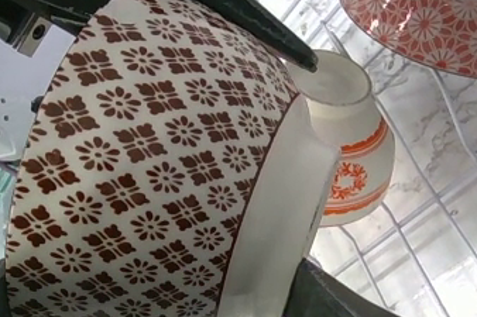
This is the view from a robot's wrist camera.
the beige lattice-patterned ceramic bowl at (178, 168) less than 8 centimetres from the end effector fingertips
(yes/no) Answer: yes
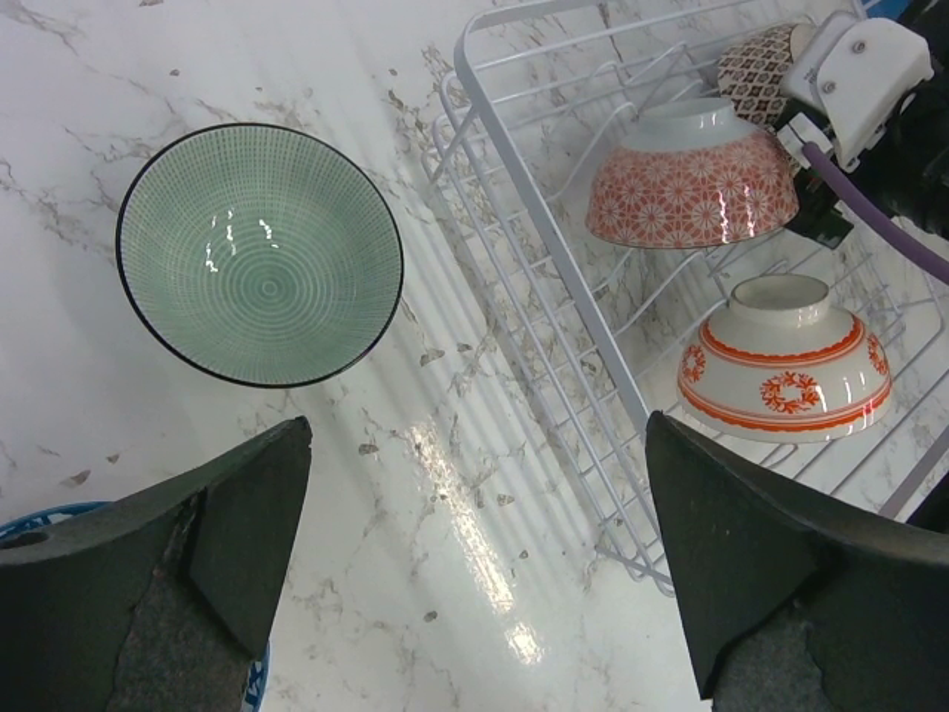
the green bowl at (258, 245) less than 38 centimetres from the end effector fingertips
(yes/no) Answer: yes
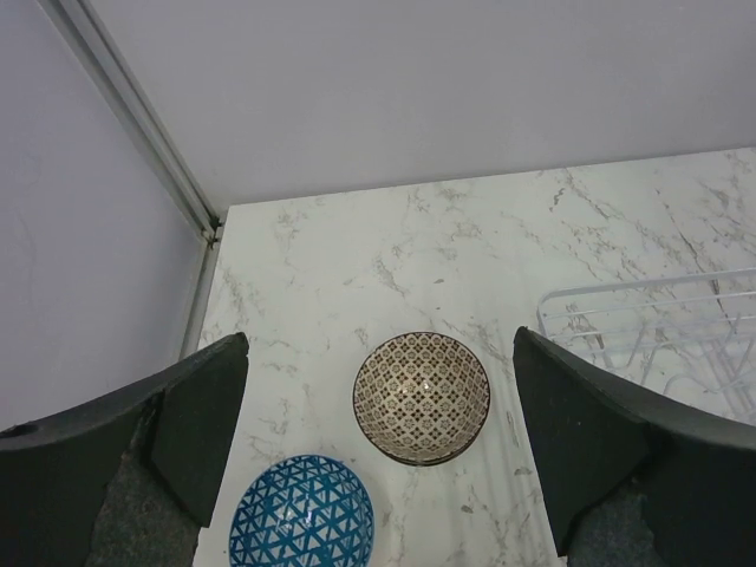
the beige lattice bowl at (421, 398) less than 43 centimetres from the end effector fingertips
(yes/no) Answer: yes
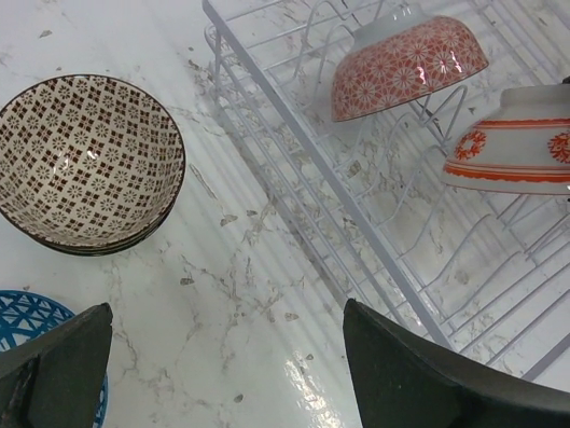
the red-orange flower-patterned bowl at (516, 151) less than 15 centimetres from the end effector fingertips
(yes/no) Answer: no
